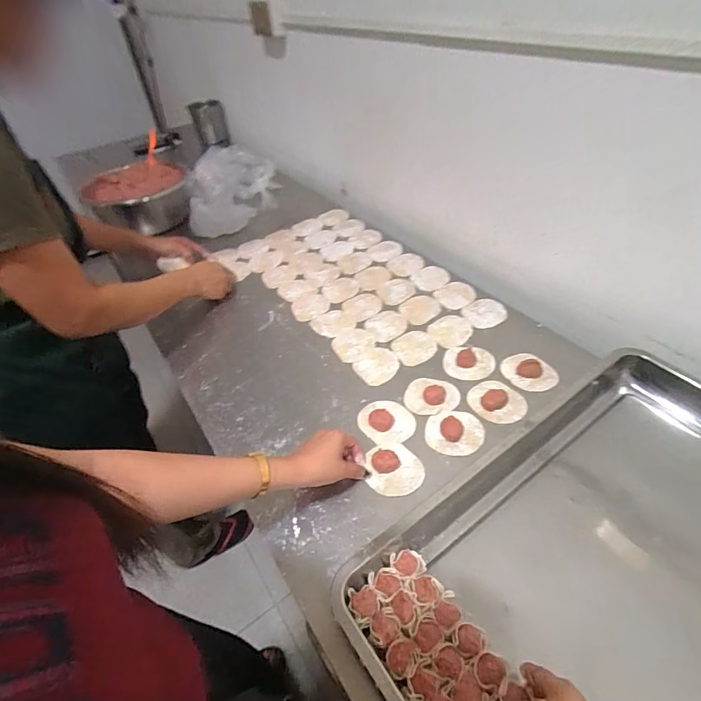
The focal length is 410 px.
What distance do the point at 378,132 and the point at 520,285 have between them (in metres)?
0.649

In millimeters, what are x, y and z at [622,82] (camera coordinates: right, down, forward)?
(349, -344, 527)

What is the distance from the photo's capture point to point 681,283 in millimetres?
596

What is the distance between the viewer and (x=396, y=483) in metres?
0.560

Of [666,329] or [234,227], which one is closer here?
[666,329]

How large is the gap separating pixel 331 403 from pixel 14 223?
18.88 inches

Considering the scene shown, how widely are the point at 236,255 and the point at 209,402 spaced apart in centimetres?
44.7

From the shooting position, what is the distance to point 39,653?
0.162 m

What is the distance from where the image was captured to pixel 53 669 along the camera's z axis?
0.533 feet

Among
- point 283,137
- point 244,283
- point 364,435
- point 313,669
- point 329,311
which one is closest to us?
point 364,435

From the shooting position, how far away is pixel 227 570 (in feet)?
4.070

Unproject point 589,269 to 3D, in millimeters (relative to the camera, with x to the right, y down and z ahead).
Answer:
(398, -136, 684)

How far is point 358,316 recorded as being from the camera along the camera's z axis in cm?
81.2

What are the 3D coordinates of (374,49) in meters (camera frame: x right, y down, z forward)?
(0.048, -0.614, 0.838)

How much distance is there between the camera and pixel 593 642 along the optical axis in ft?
2.269

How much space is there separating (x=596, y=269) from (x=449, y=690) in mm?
622

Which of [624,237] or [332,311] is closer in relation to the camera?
[624,237]

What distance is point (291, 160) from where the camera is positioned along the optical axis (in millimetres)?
1403

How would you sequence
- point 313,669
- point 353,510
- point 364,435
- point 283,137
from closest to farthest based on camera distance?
point 353,510 < point 364,435 < point 313,669 < point 283,137

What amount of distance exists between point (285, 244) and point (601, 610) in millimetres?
978

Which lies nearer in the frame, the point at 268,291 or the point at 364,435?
the point at 364,435

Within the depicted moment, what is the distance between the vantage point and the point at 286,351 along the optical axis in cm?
75.7

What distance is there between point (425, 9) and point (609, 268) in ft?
1.574
